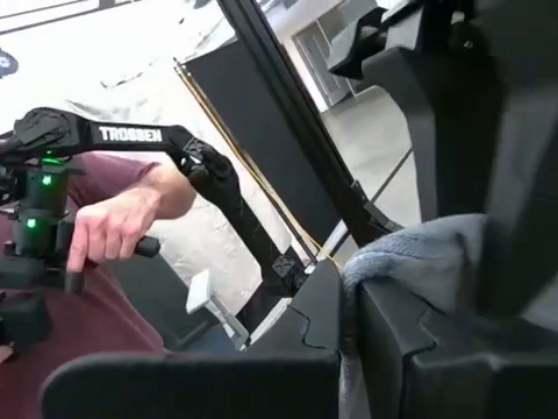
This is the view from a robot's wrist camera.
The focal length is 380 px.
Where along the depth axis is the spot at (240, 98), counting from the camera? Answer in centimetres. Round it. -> The spot at (240, 98) sits about 283 centimetres away.
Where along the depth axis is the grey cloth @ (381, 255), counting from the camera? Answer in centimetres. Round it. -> The grey cloth @ (381, 255) sits about 9 centimetres away.
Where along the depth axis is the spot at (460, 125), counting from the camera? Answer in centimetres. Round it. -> The spot at (460, 125) sits about 11 centimetres away.
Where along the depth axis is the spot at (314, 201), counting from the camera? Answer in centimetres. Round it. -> The spot at (314, 201) sits about 305 centimetres away.
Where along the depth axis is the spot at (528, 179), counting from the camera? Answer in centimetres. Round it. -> The spot at (528, 179) sits about 8 centimetres away.
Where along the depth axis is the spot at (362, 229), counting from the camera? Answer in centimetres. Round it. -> The spot at (362, 229) sits about 54 centimetres away.
